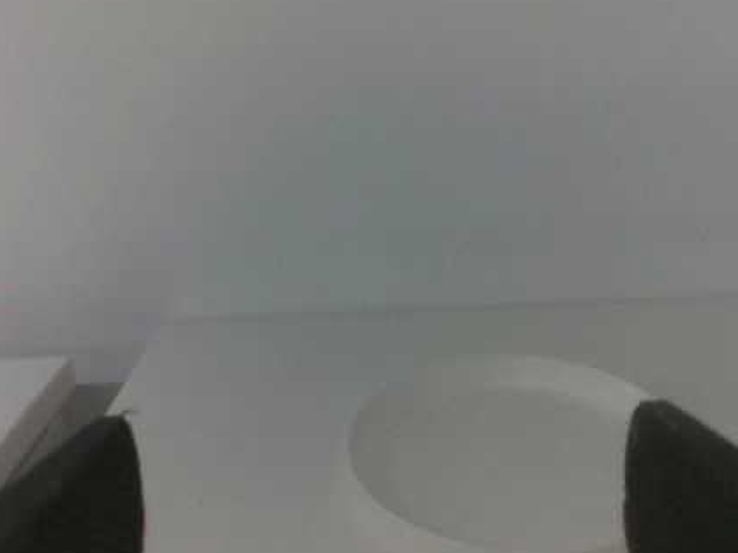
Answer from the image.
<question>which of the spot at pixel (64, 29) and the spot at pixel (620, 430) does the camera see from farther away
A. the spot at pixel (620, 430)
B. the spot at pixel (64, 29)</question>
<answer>B</answer>
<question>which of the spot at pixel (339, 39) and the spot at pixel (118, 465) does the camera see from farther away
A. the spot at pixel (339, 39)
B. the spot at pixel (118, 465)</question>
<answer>A</answer>
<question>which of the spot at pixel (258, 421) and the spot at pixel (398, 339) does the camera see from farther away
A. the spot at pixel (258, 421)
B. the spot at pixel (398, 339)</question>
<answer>B</answer>
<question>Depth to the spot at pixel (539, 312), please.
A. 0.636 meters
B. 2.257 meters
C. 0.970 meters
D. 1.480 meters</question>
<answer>A</answer>
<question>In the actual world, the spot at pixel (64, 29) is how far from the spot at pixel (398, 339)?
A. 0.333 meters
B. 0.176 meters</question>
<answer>A</answer>
